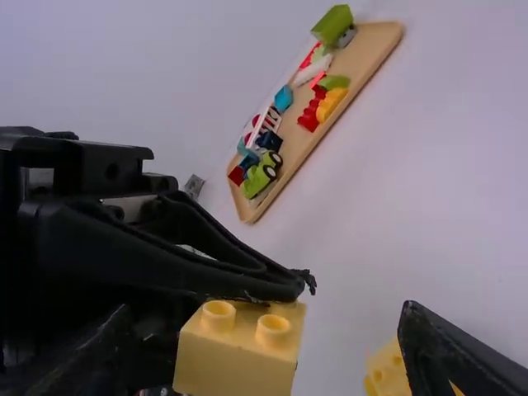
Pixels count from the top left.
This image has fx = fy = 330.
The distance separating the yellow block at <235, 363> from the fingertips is 0.6in.
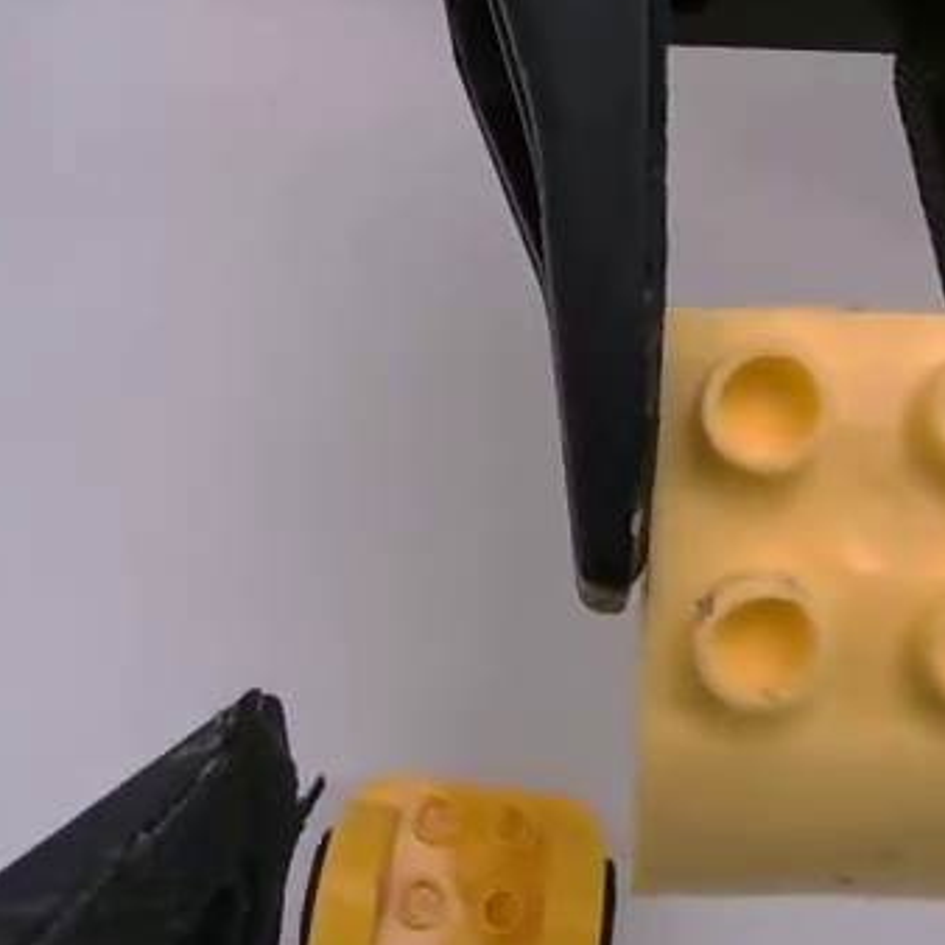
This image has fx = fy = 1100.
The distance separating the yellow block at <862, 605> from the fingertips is 1.1in.
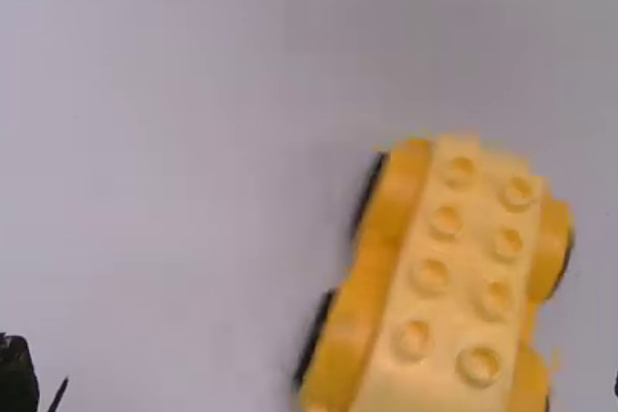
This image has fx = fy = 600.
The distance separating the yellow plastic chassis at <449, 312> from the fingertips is 2.1in.
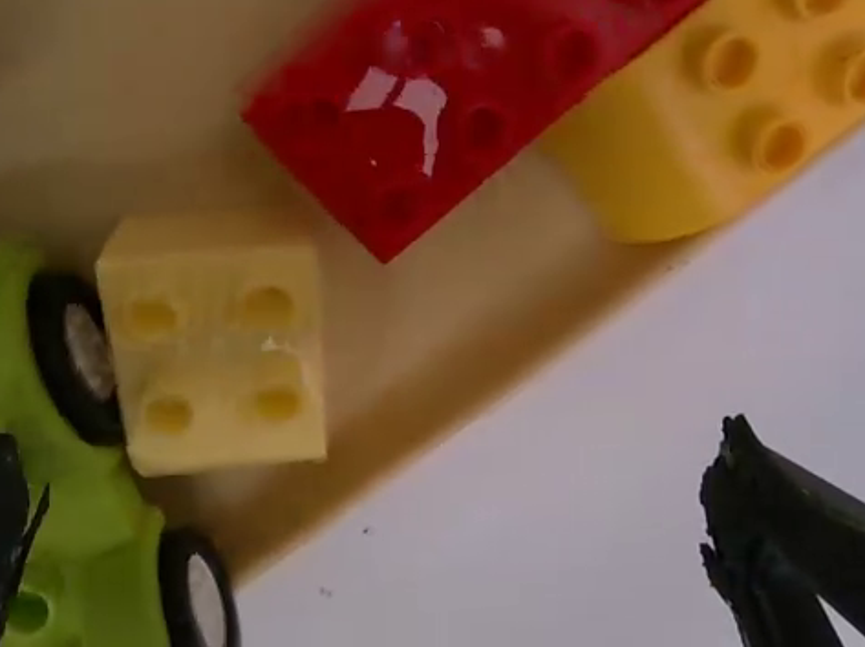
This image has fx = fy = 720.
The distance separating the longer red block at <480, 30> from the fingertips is 2.5in.
